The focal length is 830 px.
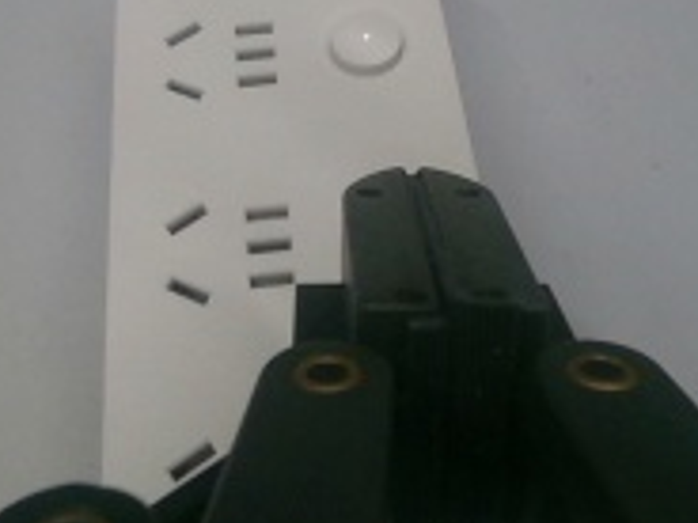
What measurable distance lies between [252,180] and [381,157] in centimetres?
2.4

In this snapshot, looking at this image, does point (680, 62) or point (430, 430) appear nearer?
point (430, 430)

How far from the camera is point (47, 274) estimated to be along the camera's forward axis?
0.566 ft

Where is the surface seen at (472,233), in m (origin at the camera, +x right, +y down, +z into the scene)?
(0.013, -0.003, 0.091)

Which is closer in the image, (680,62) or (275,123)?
(275,123)

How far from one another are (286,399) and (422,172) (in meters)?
0.045

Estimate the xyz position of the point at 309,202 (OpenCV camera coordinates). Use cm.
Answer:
(-0.7, -1.1, 14.4)

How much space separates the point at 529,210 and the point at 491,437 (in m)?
0.109

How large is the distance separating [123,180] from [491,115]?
8.8 centimetres

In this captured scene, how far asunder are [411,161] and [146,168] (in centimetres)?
4.8

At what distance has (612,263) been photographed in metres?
0.176

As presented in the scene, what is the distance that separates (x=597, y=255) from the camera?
177 millimetres

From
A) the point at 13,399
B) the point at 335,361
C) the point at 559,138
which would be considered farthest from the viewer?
the point at 559,138

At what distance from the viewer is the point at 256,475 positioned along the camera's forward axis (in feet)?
0.202

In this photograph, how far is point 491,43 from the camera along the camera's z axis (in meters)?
0.198

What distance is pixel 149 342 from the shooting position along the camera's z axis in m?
0.135

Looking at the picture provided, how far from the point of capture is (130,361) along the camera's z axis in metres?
0.133

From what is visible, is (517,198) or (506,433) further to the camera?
(517,198)

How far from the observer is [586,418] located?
0.067 meters

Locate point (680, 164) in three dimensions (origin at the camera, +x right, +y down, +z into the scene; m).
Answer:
(0.074, -0.022, 0.186)

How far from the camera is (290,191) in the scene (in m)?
0.145

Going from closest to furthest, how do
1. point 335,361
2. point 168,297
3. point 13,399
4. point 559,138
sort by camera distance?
point 335,361 → point 168,297 → point 13,399 → point 559,138

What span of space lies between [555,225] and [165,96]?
0.087 meters
